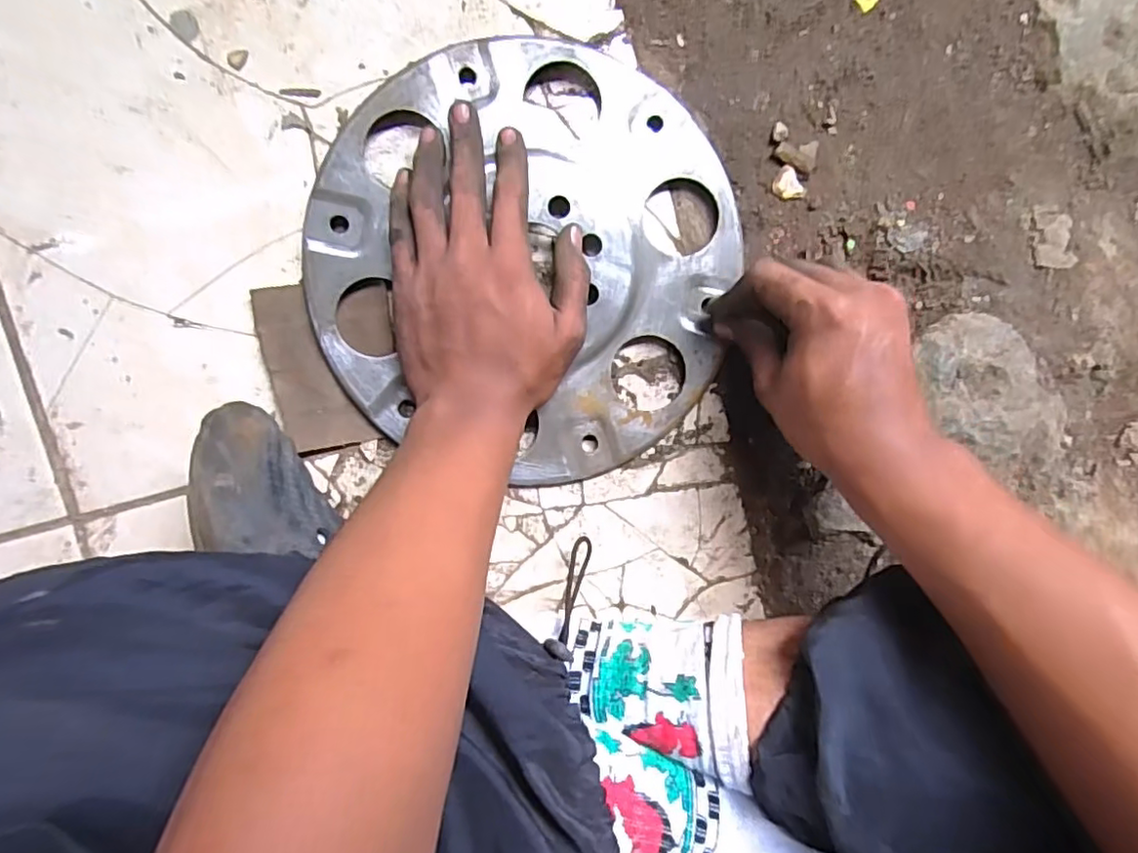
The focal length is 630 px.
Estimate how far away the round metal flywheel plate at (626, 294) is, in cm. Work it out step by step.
Edges: (522, 36), (522, 486)
Real size ~ 27.5 cm
Apparent size = 486 - 36 = 450 px
Depth = focal length * real size / apparent size = 630 * 27.5 / 450 = 38.5 cm
